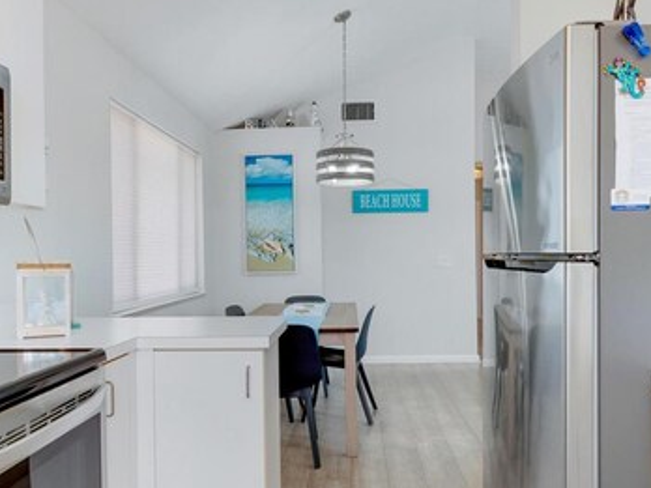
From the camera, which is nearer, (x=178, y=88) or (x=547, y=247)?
(x=547, y=247)

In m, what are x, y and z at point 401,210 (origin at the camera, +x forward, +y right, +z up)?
(6.37, 0.82, 0.36)

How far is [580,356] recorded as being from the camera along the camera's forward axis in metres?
1.39

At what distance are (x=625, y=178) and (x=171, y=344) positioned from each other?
4.64 ft

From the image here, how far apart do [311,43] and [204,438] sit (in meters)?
3.73

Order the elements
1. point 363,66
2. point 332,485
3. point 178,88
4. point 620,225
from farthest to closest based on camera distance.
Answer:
point 363,66, point 178,88, point 332,485, point 620,225

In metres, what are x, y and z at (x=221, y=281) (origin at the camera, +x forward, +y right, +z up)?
(6.19, -1.12, -0.41)

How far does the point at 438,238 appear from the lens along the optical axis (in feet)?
20.9

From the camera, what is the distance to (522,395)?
5.40ft

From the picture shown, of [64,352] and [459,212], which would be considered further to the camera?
[459,212]

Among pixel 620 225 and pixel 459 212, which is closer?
pixel 620 225

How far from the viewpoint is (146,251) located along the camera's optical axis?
13.8ft

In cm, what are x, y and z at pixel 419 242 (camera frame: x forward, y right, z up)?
(639, 103, 1)

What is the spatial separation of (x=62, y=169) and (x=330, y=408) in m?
2.67

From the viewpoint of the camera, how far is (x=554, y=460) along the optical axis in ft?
4.74

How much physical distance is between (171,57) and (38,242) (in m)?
1.85

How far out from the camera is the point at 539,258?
1.54 m

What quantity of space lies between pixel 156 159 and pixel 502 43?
4.26 meters

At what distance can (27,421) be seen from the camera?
1.19 metres

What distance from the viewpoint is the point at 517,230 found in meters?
1.71

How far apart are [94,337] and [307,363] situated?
1.43 metres

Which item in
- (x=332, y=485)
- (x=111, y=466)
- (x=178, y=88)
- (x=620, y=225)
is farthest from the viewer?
(x=178, y=88)

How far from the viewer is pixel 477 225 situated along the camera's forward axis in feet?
22.8
